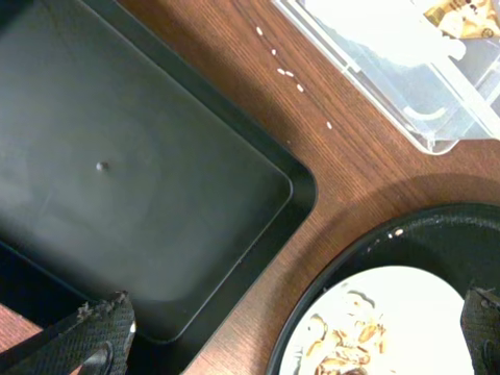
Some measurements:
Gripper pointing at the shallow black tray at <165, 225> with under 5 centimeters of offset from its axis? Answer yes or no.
no
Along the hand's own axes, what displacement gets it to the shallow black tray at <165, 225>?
10.4 centimeters left, 6.7 centimeters down, 14.9 centimeters forward
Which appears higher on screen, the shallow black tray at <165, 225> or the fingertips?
the shallow black tray at <165, 225>
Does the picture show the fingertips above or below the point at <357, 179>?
below
